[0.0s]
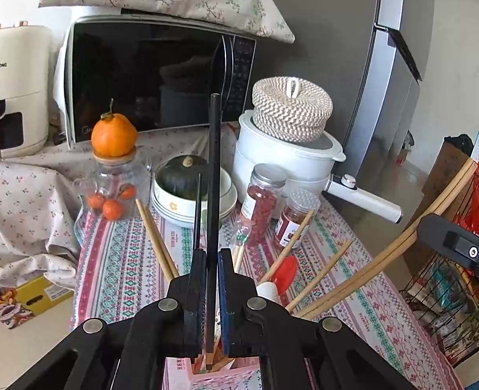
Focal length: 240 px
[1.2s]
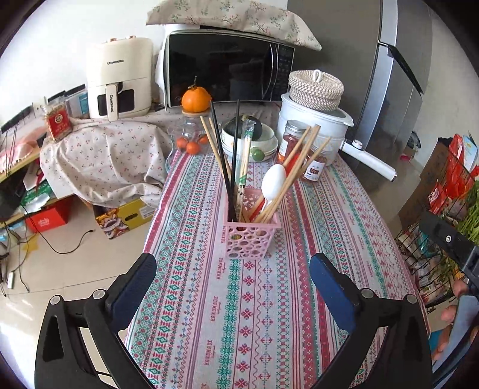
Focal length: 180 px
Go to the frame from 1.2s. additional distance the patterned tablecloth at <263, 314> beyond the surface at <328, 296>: 15.7 centimeters
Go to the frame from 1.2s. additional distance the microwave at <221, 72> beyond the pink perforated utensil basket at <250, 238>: 21.4 centimeters
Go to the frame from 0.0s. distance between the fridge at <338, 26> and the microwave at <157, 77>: 52.4 centimeters
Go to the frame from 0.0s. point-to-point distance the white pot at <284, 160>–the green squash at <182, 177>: 18.5 centimeters
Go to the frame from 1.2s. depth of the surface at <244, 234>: 25.4 centimeters
